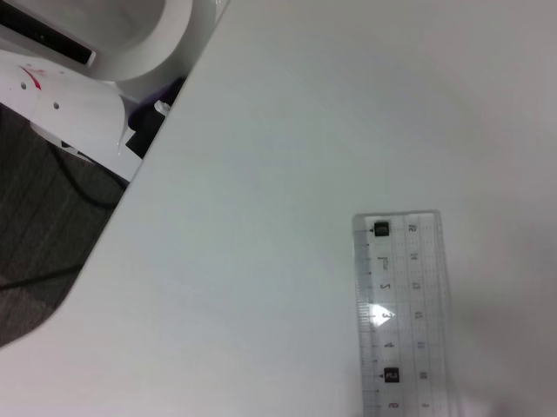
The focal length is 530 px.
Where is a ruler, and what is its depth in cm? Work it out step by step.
Position in the image: (401, 268)
Opposite edges: (359, 318), (446, 313)
Span in the image = sqrt((446 - 359)**2 + (318 - 313)**2) = 87 px
Actual span ~ 3.0 cm
Distance = focal length * actual span / span in the image = 530 * 3.0 / 87 = 18.3 cm
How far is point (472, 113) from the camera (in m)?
0.18
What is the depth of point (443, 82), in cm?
18.4
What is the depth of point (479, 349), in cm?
18.4
